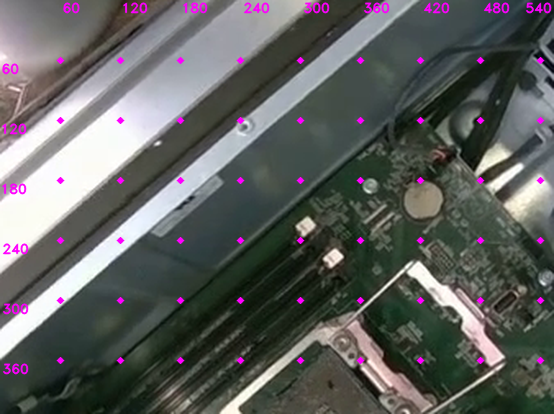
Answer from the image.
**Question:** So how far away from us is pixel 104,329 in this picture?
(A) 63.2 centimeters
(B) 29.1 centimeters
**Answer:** (B) 29.1 centimeters

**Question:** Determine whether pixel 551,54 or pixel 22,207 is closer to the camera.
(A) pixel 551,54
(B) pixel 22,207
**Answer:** (A) pixel 551,54

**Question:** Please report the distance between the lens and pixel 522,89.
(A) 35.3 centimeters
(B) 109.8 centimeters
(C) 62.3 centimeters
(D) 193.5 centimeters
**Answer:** (A) 35.3 centimeters

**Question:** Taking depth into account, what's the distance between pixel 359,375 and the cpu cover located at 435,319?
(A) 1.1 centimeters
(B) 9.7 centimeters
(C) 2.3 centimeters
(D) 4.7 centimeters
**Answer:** (D) 4.7 centimeters

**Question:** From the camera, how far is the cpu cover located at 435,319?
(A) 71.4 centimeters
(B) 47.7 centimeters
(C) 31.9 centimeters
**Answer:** (C) 31.9 centimeters

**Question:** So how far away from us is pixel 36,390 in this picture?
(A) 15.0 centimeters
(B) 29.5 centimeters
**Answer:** (B) 29.5 centimeters

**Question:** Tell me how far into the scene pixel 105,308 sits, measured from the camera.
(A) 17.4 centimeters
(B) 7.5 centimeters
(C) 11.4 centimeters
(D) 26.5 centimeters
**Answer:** (D) 26.5 centimeters

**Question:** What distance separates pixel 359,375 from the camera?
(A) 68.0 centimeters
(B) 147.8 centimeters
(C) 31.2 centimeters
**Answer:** (C) 31.2 centimeters

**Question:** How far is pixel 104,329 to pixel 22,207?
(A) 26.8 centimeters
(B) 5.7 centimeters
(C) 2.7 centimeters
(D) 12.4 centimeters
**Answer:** (D) 12.4 centimeters

